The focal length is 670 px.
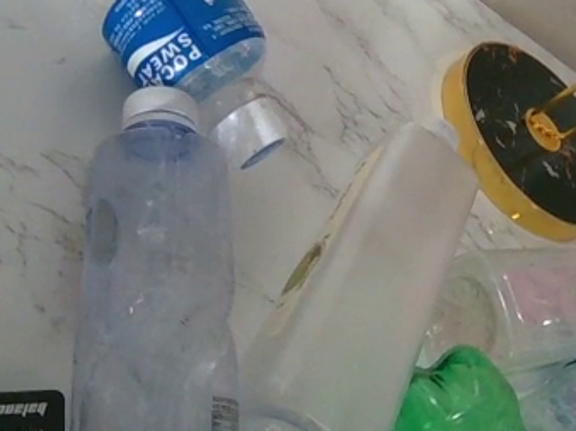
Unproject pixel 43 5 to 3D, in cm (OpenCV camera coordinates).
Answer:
(-11.6, -10.0, 31.3)

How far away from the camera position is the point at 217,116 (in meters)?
0.293

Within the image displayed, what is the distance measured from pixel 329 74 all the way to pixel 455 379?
0.654ft

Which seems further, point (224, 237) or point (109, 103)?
point (109, 103)

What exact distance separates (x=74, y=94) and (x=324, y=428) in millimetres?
181

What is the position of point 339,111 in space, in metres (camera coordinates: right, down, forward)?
(0.031, -0.062, 0.393)

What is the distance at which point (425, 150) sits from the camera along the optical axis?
1.093 ft

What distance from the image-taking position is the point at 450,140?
1.362 feet

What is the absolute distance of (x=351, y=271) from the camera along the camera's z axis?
27.8cm

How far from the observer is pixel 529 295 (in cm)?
32.2

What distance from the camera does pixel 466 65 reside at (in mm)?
451

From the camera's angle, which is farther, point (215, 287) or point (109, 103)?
point (109, 103)

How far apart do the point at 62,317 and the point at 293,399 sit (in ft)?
0.307

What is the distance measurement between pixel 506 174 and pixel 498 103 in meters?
0.059

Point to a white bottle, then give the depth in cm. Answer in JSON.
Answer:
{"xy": [374, 280], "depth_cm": 28.0}

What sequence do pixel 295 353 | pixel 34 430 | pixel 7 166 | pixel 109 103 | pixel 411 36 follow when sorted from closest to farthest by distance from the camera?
pixel 34 430, pixel 295 353, pixel 7 166, pixel 109 103, pixel 411 36

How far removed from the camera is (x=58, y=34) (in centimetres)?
31.1

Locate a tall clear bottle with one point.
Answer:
(152, 314)

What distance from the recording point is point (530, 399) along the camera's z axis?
31.9 centimetres
